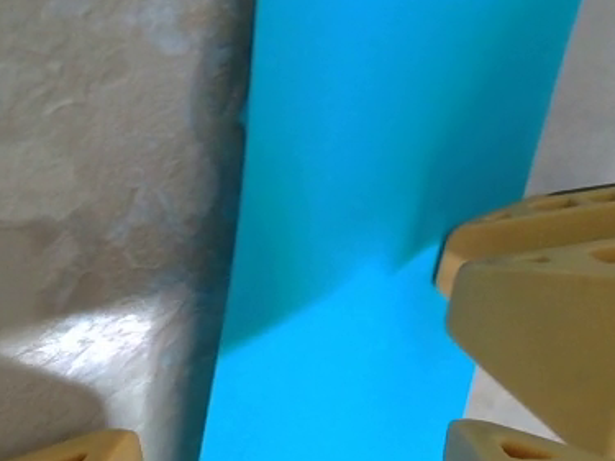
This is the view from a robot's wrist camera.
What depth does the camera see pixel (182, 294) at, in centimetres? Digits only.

9.6

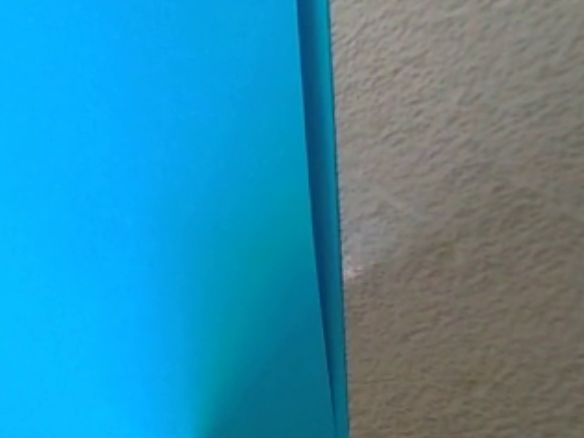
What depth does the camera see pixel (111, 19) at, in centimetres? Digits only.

7.3

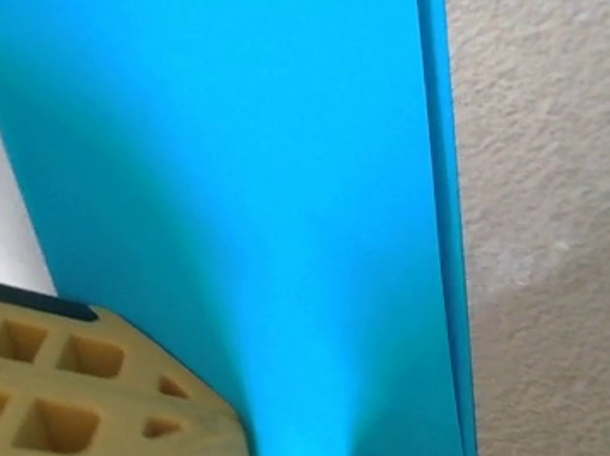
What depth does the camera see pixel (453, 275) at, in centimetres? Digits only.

6.6

